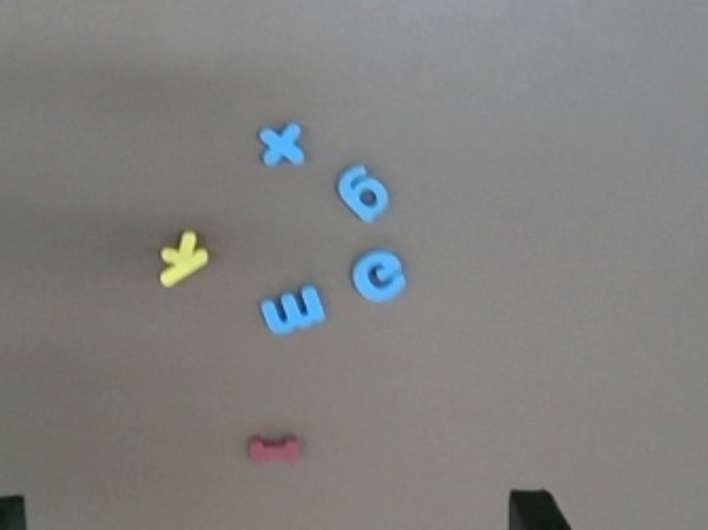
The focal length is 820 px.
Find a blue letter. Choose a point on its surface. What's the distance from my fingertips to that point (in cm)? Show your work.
Where the fingertips would meet: at (267, 507), depth ≈ 16.4 cm
Blue letter: at (286, 317), depth ≈ 52.7 cm
Ahead = object depth - fingertip depth = 52.7 - 16.4 = 36.3 cm
Right of the fingertips ≈ -1.2 cm
Down from the fingertips ≈ 0.9 cm
Total distance = √(ahead² + right² + down²) = √(36.3² + (-1.2)² + 0.9²) = 36.3 cm
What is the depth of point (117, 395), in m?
0.54
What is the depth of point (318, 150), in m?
0.51
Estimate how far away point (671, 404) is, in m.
0.55
